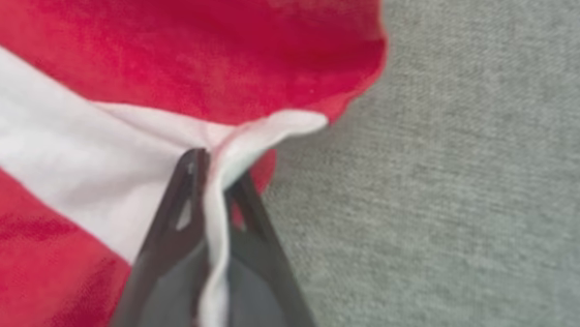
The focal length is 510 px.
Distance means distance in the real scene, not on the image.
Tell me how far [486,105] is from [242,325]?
0.257 feet

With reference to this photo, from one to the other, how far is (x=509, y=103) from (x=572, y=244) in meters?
0.031

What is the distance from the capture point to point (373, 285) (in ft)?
0.329

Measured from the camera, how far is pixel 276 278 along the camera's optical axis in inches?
2.87

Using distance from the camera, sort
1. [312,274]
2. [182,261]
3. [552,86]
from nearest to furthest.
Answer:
1. [182,261]
2. [312,274]
3. [552,86]

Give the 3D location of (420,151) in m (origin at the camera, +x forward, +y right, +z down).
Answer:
(0.113, 0.027, -0.003)

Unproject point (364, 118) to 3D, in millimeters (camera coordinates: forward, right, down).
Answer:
(115, 16, -10)

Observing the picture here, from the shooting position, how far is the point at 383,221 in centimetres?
10.6

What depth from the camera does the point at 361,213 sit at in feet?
0.349

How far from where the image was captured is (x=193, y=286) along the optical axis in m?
0.072

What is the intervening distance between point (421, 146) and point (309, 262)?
35mm

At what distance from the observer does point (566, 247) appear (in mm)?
106

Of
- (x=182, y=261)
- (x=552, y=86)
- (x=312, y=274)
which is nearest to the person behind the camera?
(x=182, y=261)

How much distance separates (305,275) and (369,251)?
13 millimetres

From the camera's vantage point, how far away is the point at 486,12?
0.132 metres

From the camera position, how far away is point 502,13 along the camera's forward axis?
0.132m

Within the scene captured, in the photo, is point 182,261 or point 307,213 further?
point 307,213

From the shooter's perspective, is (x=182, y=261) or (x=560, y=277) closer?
(x=182, y=261)

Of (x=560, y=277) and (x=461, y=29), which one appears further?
(x=461, y=29)

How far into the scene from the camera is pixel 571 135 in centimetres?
11.7

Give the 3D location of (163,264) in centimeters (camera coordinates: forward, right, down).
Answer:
(7.2, -1.8, 1.4)
